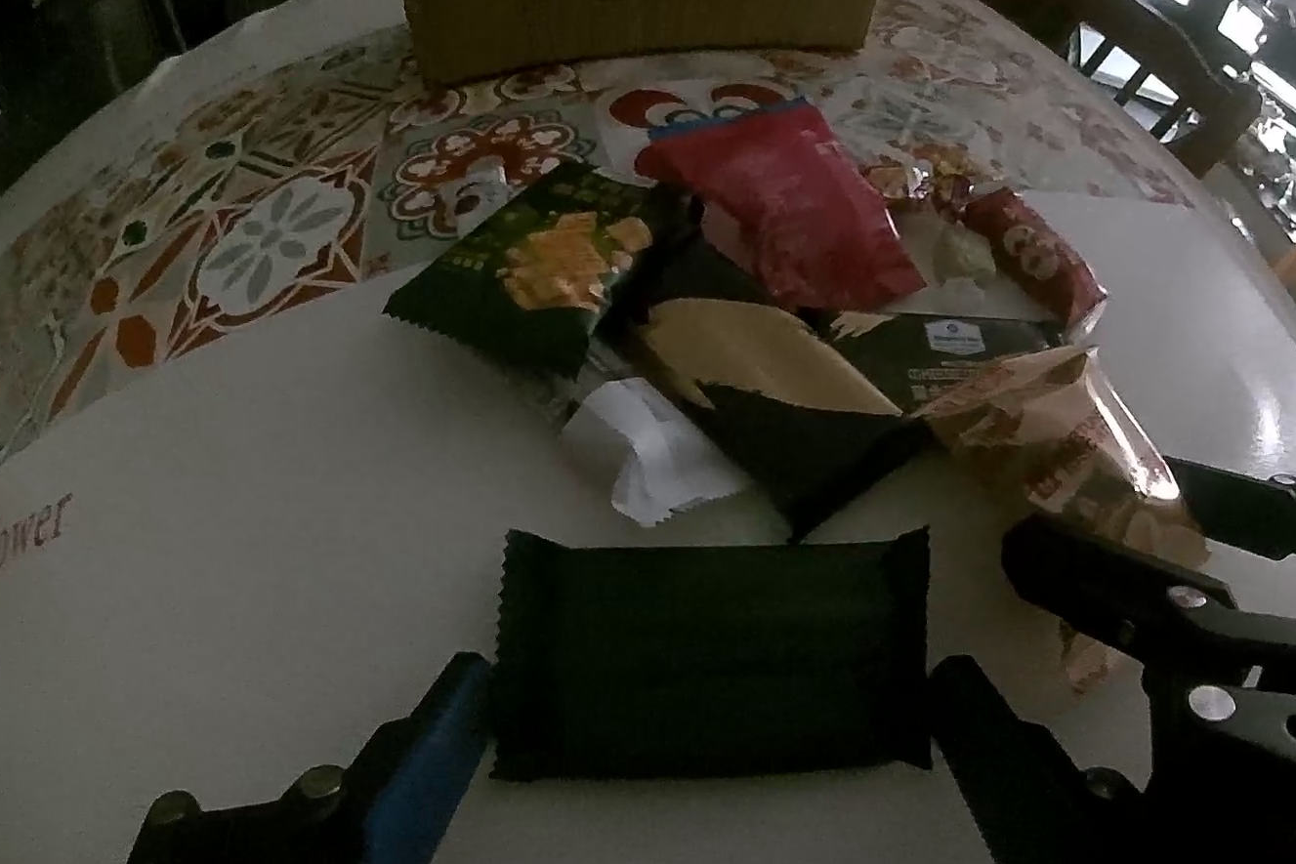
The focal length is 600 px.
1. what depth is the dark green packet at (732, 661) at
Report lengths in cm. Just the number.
11.3
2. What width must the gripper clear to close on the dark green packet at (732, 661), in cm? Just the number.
4.6
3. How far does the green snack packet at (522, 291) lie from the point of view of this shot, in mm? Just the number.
127
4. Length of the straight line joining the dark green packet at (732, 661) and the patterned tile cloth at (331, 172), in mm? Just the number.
245
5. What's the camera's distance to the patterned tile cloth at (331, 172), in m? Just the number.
0.186
